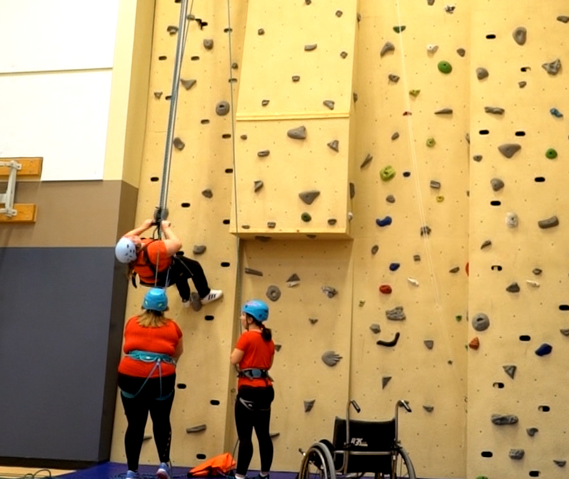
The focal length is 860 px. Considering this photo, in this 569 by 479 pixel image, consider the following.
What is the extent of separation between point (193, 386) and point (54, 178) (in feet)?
6.65

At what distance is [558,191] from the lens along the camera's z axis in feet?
20.3

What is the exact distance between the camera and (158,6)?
24.3 ft

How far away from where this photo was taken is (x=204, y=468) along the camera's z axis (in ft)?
19.5

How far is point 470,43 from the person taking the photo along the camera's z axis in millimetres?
6636

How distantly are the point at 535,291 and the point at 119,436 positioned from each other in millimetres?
3289

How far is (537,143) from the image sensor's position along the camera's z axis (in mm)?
6280

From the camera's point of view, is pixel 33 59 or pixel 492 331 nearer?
pixel 492 331

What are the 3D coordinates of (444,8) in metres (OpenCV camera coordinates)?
(1.27, -1.84, 6.87)

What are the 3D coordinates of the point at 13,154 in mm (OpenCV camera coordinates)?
(-2238, -701, 7053)

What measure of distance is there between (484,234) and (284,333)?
1.66 m

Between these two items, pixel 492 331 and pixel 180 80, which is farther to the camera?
pixel 180 80

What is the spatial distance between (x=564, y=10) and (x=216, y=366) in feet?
12.3

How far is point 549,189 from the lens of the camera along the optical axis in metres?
6.20

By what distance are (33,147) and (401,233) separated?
3062 mm

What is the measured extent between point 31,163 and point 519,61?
12.8 feet

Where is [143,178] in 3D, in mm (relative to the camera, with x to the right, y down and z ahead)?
(-1177, -512, 7158)

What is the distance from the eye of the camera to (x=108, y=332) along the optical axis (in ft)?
21.8

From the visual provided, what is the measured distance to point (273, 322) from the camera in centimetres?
666

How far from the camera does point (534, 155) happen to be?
20.6 ft
